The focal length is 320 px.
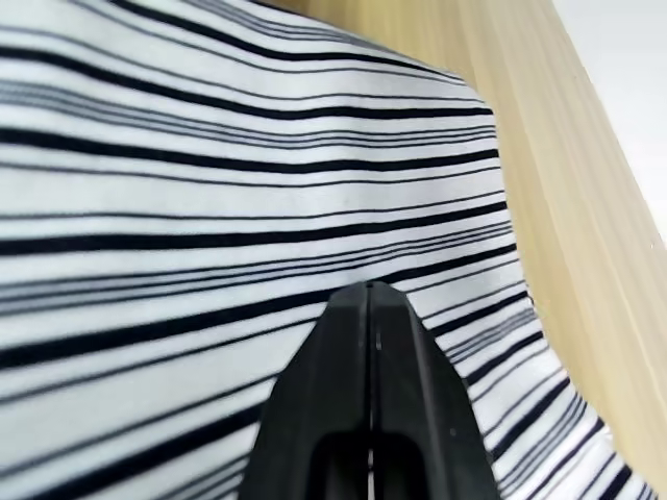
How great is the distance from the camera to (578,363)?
0.218 m

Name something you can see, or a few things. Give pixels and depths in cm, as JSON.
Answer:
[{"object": "shirt", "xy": [210, 177], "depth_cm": 11.3}]

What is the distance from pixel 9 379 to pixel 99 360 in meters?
0.018

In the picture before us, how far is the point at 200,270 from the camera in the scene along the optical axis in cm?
10.4

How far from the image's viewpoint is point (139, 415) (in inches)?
3.39

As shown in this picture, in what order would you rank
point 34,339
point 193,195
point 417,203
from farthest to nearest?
point 417,203 → point 193,195 → point 34,339

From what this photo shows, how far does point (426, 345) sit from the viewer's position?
6.5cm

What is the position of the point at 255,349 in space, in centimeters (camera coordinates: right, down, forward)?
(-2.8, 2.7, 10.5)

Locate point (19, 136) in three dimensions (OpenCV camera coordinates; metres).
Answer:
(-0.088, -0.036, 0.085)

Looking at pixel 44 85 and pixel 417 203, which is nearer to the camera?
pixel 44 85

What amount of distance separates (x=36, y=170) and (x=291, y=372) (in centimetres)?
9.2

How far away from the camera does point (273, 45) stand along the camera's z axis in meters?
0.137

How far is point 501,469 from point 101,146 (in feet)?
0.621

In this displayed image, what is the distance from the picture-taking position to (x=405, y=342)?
0.065 metres

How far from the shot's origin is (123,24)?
10.6 centimetres

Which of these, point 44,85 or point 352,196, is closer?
point 44,85

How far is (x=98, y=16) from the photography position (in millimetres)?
101
